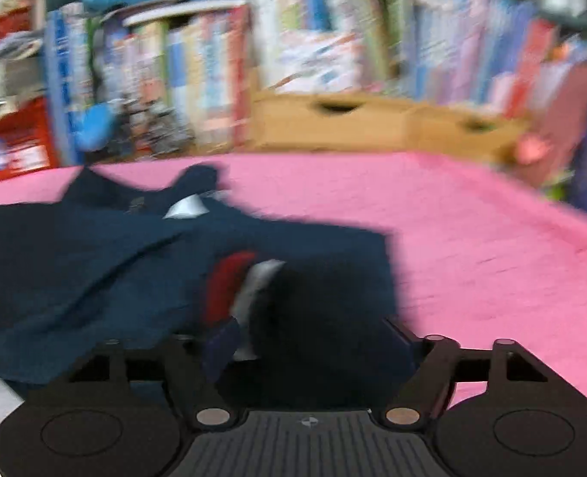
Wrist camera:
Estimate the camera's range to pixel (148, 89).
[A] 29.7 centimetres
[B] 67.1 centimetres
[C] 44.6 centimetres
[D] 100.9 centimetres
C

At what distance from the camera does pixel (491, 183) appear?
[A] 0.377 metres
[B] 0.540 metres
A

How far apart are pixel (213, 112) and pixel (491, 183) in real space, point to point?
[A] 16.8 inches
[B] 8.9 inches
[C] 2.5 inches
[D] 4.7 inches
A

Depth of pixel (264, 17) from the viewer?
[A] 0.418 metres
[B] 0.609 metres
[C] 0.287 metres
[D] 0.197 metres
A

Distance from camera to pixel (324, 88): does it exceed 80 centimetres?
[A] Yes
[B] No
B

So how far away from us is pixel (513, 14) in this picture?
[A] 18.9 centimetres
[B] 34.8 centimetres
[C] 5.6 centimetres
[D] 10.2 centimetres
B

